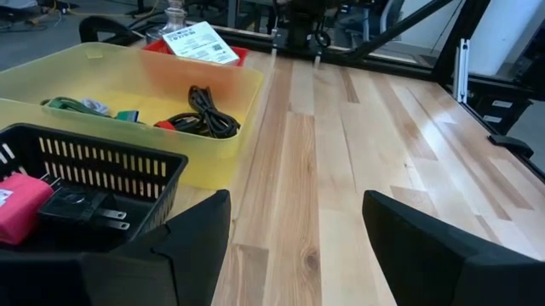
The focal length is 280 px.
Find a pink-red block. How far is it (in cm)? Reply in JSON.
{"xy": [17, 208], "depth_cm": 19.4}
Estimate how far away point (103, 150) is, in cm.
23.5
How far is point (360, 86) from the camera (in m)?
0.591
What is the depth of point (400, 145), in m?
0.407
